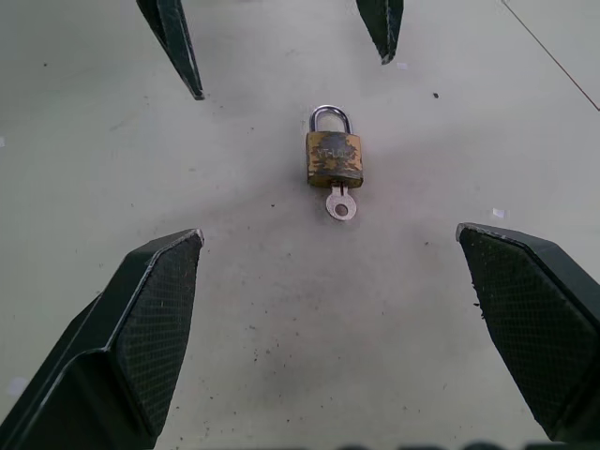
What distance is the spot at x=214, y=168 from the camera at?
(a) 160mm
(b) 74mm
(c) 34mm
a

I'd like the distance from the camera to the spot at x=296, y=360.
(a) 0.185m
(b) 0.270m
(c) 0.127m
c

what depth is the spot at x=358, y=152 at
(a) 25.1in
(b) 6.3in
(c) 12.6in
b

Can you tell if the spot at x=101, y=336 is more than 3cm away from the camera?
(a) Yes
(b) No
a

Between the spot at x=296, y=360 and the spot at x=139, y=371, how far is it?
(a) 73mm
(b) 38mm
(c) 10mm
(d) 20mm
a

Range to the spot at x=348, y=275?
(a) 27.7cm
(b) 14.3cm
b

